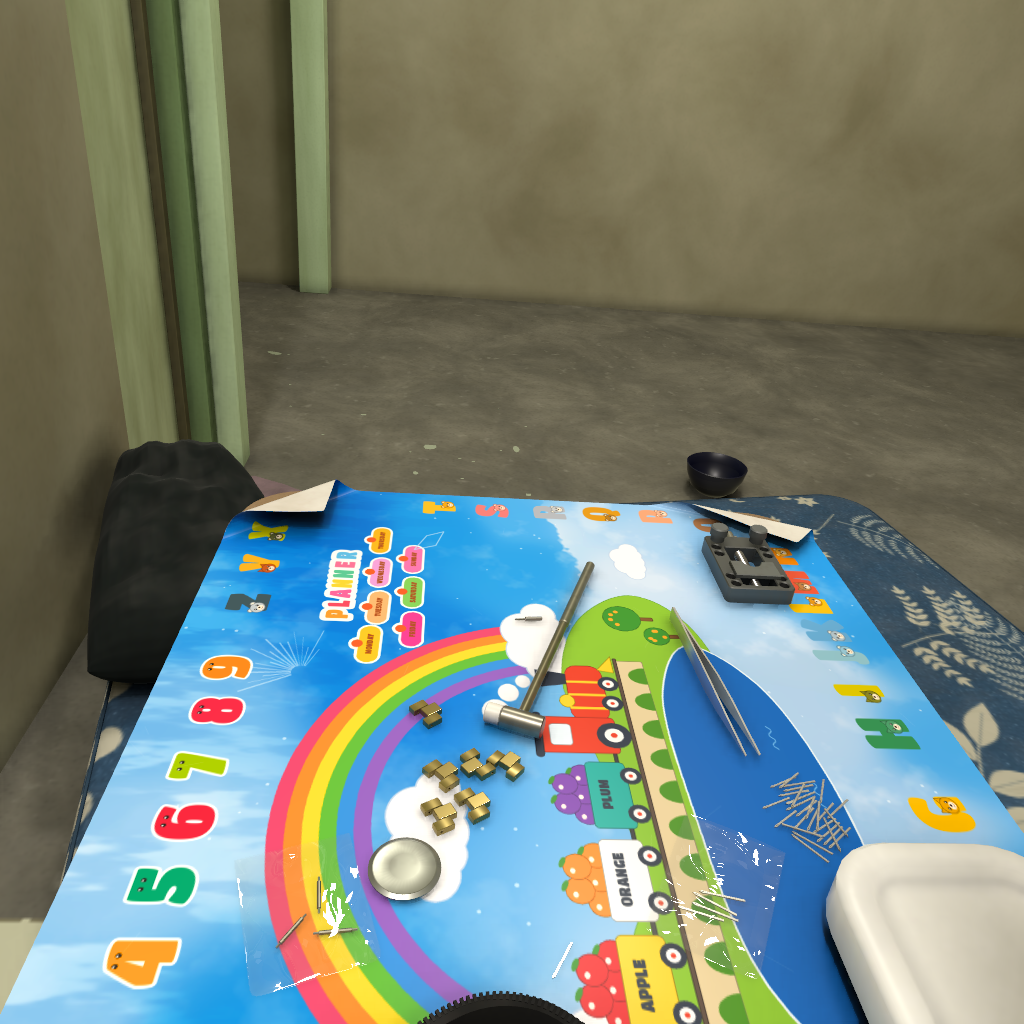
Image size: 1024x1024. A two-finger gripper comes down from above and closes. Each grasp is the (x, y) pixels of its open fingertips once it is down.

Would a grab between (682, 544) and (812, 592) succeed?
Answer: Yes

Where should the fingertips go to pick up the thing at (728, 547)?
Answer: [[696, 568], [793, 572]]

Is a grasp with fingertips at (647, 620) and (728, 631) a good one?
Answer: No

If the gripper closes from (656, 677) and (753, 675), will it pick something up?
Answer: Yes

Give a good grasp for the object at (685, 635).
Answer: [[679, 681], [732, 678]]

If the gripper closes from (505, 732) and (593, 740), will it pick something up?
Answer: No

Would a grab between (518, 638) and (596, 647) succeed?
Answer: Yes

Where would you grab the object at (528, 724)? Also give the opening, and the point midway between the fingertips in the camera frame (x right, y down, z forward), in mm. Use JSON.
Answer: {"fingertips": [[527, 638], [579, 659]], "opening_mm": 32, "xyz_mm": [23, 75, 465]}

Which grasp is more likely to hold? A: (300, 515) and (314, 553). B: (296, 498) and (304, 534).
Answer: B

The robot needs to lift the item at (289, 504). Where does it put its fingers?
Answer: [[249, 506], [354, 516]]

